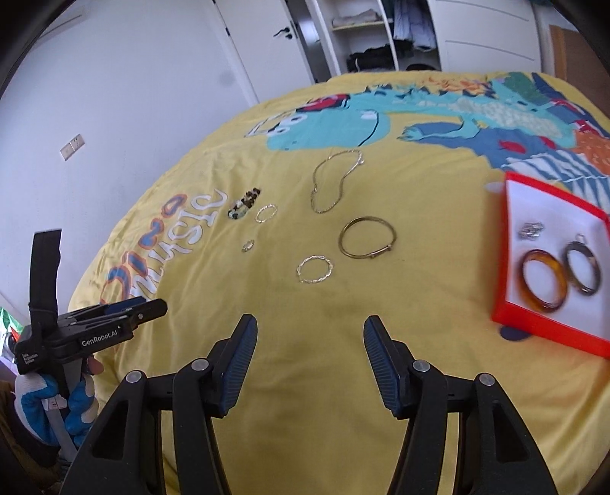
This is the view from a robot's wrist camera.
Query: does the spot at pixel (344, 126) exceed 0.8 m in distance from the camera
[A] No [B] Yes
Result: [A]
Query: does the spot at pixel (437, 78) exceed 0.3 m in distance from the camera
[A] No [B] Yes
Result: [B]
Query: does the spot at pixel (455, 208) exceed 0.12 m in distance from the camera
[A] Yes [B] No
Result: [A]
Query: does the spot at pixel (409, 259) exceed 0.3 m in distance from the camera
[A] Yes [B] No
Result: [B]
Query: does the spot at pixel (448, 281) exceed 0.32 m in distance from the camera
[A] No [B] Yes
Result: [A]
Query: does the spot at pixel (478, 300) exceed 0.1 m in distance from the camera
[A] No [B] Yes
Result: [B]
